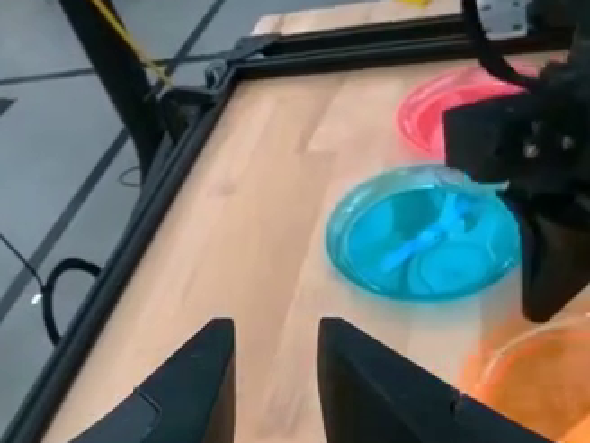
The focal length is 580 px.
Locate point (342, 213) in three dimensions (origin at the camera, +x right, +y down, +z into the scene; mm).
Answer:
(41, -7, 532)

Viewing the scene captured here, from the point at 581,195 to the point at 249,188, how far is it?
33.6 centimetres

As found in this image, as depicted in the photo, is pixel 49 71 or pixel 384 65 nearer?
pixel 384 65

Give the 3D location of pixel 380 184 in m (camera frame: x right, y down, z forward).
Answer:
(0.076, -0.033, 0.551)

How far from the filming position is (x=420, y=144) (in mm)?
581

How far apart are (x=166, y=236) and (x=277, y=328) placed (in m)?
0.176

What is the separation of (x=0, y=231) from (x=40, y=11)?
9.673ft

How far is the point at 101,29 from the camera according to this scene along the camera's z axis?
1.548 m

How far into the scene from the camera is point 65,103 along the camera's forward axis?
3254 millimetres

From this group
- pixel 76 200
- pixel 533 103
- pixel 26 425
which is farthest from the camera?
pixel 76 200

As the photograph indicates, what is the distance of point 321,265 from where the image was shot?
0.497 metres

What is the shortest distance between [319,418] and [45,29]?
4.634 m

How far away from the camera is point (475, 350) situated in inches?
15.92

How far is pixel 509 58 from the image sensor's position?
26.28 inches

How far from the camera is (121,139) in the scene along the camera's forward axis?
9.135 feet

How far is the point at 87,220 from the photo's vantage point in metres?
2.344

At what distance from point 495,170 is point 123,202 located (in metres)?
2.243

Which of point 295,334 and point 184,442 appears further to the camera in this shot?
point 295,334

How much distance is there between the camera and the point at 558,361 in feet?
1.269

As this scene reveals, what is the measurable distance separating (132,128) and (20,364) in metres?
0.857

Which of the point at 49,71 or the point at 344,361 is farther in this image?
the point at 49,71

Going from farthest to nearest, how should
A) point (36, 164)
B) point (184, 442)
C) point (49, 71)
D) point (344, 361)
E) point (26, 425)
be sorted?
point (49, 71) → point (36, 164) → point (26, 425) → point (344, 361) → point (184, 442)

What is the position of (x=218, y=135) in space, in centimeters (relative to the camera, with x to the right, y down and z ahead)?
(-9.2, -10.0, 68.8)
